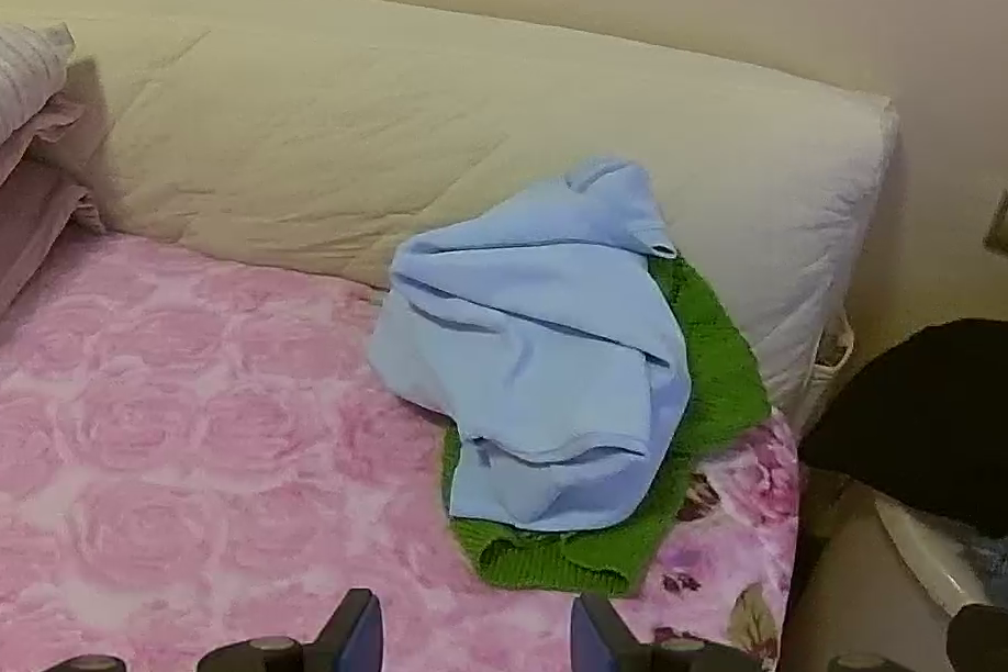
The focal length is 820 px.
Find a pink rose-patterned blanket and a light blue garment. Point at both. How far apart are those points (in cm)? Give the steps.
Pink rose-patterned blanket: at (171, 460), depth: about 73.1 cm
Light blue garment: at (525, 322), depth: about 66.0 cm
Offset across the image: about 34.8 cm
Depth offset = 73.1 - 66.0 = 7.1 cm
Total distance = sqrt(offset across the image^2 + depth offset^2) = sqrt(34.8^2 + 7.1^2) = 35.5 cm
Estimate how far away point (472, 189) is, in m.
0.803
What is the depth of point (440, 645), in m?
0.611
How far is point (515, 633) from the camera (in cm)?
62.0
